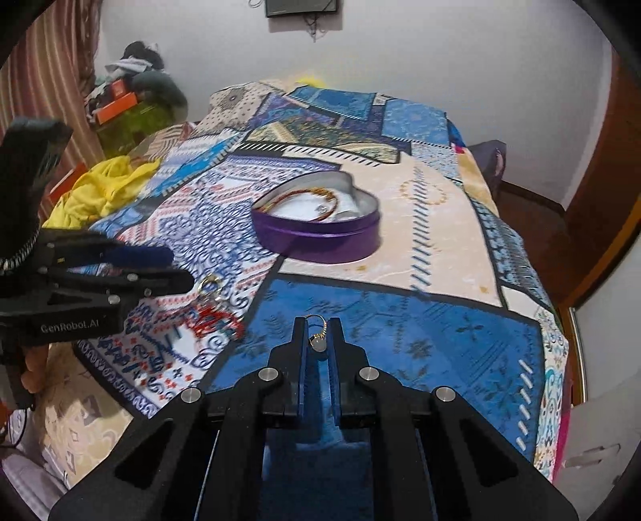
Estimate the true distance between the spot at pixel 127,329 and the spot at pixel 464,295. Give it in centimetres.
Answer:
It's about 23cm.
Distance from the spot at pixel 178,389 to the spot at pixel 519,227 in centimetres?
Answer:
173cm
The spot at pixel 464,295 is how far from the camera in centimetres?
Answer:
Depth: 14cm.
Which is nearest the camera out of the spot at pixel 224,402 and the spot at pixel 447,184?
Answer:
The closer one is the spot at pixel 224,402.
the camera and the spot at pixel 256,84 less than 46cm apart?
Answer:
no
